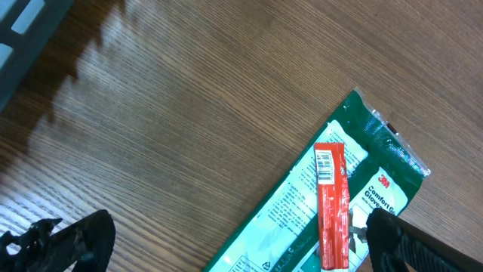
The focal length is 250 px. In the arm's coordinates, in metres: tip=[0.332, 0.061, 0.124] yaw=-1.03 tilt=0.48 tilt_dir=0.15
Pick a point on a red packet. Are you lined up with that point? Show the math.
Red packet: at (333, 187)
Where the gripper would land: (212, 170)
Offset right in the picture ~ 0.111 m
Offset up in the picture ~ -0.014 m
Picture right, in the arm's axes = (cos(yaw), sin(yaw)) = (cos(-1.03), sin(-1.03)) = (0.515, -0.857)
Picture up, in the arm's axes = (-sin(yaw), cos(yaw)) = (0.857, 0.515)
Move = offset right * picture right + offset up * picture up = 0.111 * (0.515, -0.857) + (-0.014) * (0.857, 0.515) = (0.045, -0.102) m
New position = tip + move = (0.332, 0.061) + (0.045, -0.102) = (0.377, -0.041) m
Distance to move = sqrt(0.045**2 + (-0.102)**2) = 0.111 m
Lined up (within 0.02 m)? 0.111 >= 0.02, so no
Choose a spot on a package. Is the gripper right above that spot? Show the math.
Package: at (272, 244)
Where the gripper would land: (212, 170)
Offset right in the picture ~ 0.057 m
Offset up in the picture ~ -0.069 m
Picture right, in the arm's axes = (cos(yaw), sin(yaw)) = (cos(-1.03), sin(-1.03)) = (0.515, -0.857)
Picture up, in the arm's axes = (-sin(yaw), cos(yaw)) = (0.857, 0.515)
Move = offset right * picture right + offset up * picture up = 0.057 * (0.515, -0.857) + (-0.069) * (0.857, 0.515) = (-0.030, -0.084) m
New position = tip + move = (0.332, 0.061) + (-0.030, -0.084) = (0.302, -0.023) m
Distance to move = sqrt((-0.030)**2 + (-0.084)**2) = 0.089 m
Lined up (within 0.02 m)? 0.089 >= 0.02, so no
